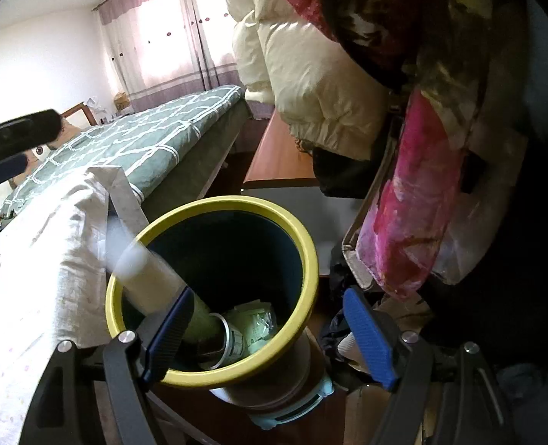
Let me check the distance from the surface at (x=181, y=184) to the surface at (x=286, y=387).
~0.950 metres.
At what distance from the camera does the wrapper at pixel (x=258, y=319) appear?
~0.345 metres.
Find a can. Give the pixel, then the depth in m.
(x=231, y=341), 0.303 metres
